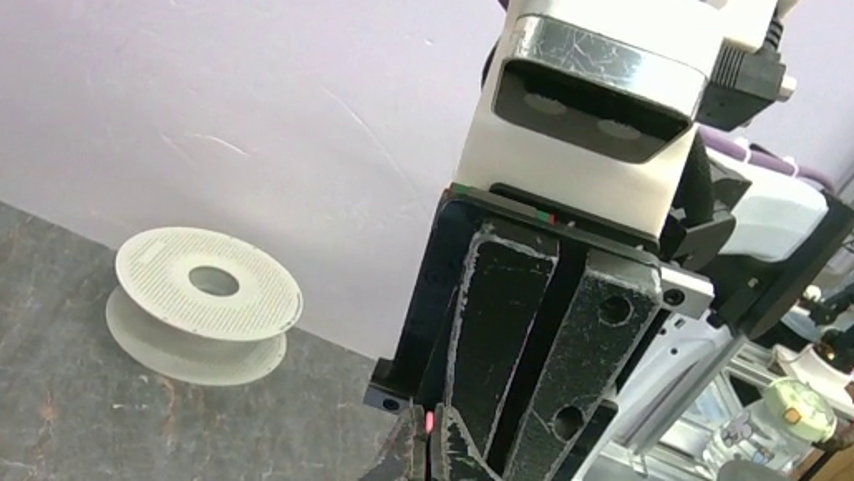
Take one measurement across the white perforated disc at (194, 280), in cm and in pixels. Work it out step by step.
Physical span ≈ 19.3 cm
Edges: (117, 261), (300, 307)
Apparent span = √((300 − 117)² + (307 − 261)²) = 189 px
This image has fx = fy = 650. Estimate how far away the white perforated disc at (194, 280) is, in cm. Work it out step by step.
Distance from the camera = focal length × physical span ÷ apparent span = 650 × 19.3 ÷ 189 = 66.4 cm
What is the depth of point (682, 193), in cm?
27.8
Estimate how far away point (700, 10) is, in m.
0.129
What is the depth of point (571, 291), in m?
0.170
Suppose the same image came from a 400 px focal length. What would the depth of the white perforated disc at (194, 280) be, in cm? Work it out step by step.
Distance from the camera = focal length × physical span ÷ apparent span = 400 × 19.3 ÷ 189 = 40.8 cm
